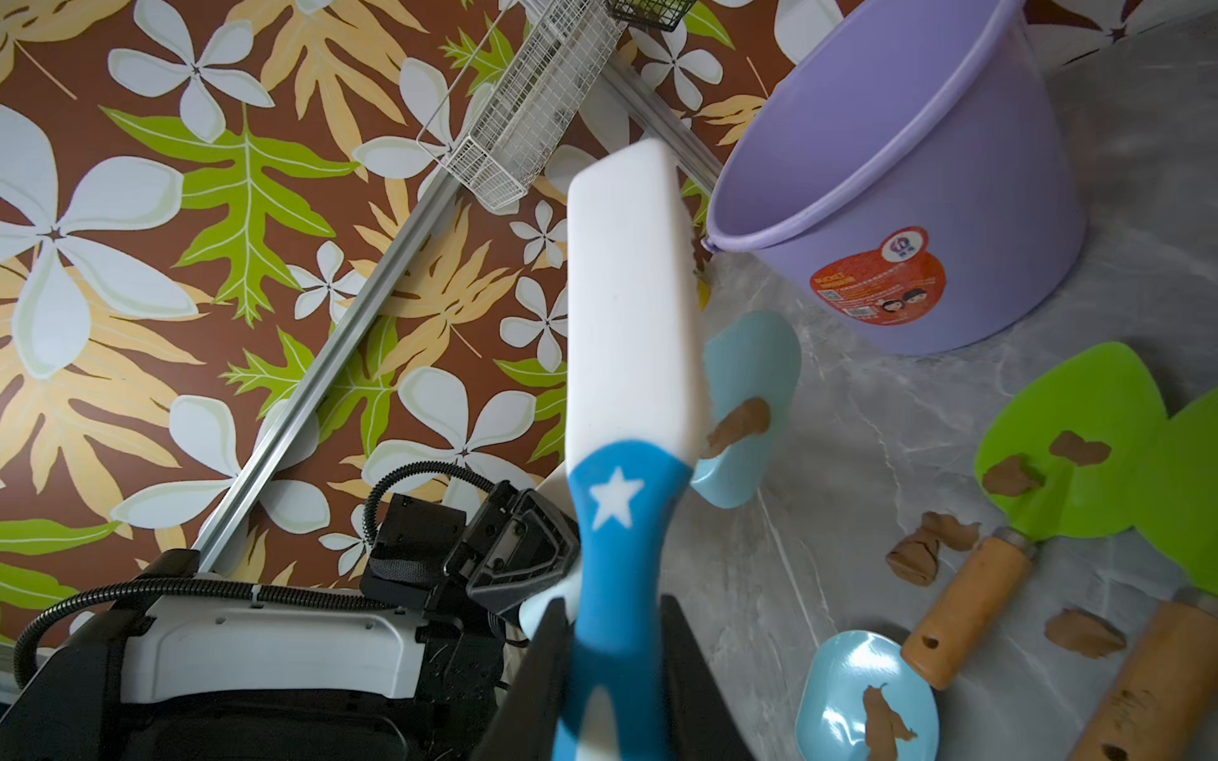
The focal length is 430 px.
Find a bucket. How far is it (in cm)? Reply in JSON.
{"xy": [894, 188], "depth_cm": 22.6}
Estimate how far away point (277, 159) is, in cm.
53.8
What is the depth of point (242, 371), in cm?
54.4
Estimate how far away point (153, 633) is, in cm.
26.8
